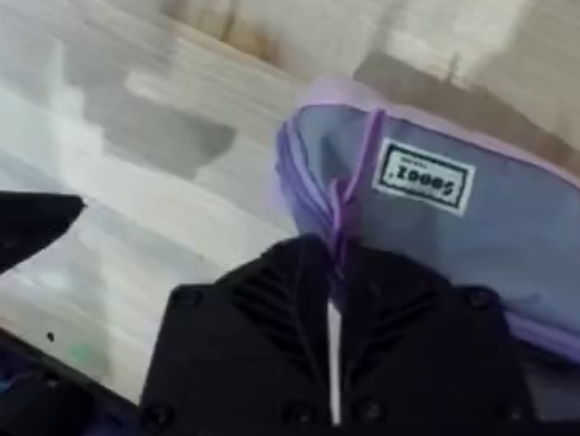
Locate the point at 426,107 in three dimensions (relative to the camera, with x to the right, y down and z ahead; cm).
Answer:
(7.4, -6.0, 30.9)

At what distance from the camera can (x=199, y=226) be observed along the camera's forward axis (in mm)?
386

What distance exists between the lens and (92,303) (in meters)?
0.441

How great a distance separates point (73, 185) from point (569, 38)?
32.2cm

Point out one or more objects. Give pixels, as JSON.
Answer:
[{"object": "purple zipper pull cord", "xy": [342, 194]}]

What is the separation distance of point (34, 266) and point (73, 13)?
191 millimetres

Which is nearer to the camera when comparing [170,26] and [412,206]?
[412,206]

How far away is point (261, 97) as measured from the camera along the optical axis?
34.1cm

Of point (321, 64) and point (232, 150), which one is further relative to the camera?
point (232, 150)

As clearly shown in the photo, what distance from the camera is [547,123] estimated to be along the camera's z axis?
0.291 m

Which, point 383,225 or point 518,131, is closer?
point 383,225

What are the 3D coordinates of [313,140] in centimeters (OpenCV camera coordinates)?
(0.9, -2.9, 21.9)

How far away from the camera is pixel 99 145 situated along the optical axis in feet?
1.285

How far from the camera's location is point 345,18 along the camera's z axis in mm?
309

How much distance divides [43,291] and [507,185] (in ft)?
1.202

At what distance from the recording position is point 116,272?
0.423m

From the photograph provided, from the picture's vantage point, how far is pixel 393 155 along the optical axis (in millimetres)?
215

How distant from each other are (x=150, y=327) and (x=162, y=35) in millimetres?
205
